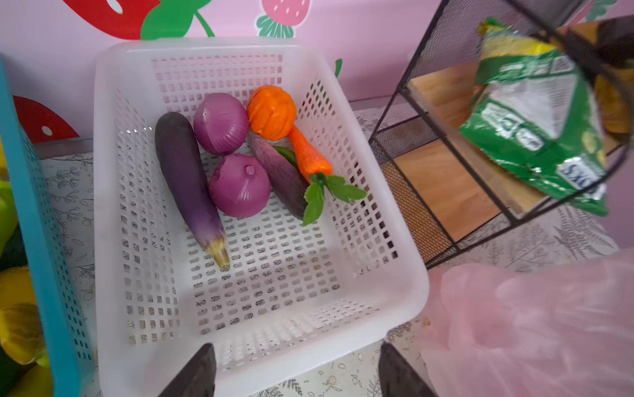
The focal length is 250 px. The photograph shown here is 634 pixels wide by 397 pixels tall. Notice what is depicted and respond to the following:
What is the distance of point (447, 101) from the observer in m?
0.256

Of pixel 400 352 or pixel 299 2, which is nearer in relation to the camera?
pixel 400 352

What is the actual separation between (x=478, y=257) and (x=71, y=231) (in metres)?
0.546

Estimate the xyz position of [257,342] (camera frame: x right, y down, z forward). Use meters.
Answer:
(-0.055, 0.124, 0.217)

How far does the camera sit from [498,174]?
22.3 centimetres

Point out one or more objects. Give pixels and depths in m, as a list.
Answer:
- eggplant (184, 181): 0.280 m
- white basket (396, 251): 0.254 m
- carrot (307, 154): 0.321 m
- orange pumpkin (271, 112): 0.328 m
- dark long vegetable (280, 174): 0.317 m

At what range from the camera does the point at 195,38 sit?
1.007 ft

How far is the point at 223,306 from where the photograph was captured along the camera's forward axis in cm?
26.5

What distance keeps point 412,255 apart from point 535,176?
11.1 cm

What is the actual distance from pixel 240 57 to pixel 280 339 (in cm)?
32.1

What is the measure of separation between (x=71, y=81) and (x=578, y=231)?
79.6 cm

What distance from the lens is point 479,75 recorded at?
24.8cm

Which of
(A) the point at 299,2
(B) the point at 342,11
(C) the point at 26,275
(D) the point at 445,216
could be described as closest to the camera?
(C) the point at 26,275

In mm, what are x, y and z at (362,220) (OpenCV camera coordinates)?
(52, 25, 290)

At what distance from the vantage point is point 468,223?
0.399 m

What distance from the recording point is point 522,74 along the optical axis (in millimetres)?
232

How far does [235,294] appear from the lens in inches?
10.77

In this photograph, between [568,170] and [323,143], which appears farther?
[323,143]
